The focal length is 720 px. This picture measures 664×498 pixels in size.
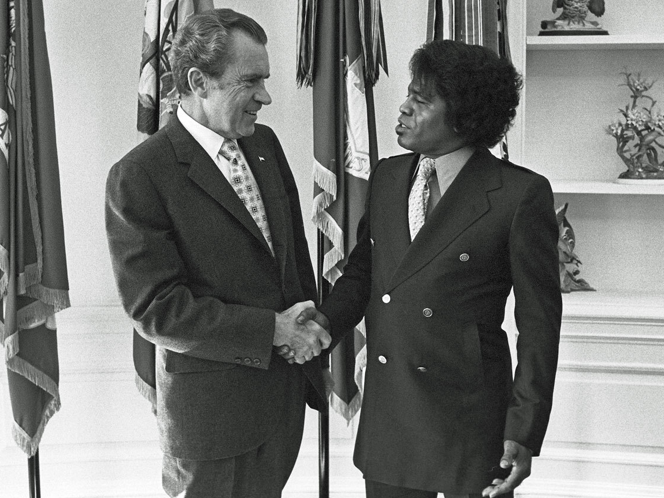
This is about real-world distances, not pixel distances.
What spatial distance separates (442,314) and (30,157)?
1.48m

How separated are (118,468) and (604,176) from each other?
2293 mm

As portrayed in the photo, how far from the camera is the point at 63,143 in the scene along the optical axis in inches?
109

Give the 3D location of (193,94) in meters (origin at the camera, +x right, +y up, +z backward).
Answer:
(-0.32, 0.36, -1.65)

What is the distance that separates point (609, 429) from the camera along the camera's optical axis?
276cm

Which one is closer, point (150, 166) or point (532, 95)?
point (150, 166)

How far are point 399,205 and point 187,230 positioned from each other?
48 cm

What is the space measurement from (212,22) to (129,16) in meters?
1.33

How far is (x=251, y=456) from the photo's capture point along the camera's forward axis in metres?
1.71

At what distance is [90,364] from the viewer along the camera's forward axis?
2832 mm

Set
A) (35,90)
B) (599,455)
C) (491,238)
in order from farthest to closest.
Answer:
(599,455) → (35,90) → (491,238)

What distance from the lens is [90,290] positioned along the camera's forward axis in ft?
9.33

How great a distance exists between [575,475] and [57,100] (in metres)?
2.48

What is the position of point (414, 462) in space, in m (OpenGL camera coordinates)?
(0.18, -0.47, -1.58)

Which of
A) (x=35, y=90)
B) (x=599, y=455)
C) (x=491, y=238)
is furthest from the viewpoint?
(x=599, y=455)

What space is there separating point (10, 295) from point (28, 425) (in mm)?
475

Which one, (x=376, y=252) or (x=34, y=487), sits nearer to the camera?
(x=376, y=252)

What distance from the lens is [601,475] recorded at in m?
2.79

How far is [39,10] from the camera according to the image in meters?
2.32

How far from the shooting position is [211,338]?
5.11ft

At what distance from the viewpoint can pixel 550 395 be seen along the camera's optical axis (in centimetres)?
150

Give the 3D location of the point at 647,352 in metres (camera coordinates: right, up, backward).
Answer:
(1.19, -0.39, -2.70)

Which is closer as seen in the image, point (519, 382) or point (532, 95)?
point (519, 382)
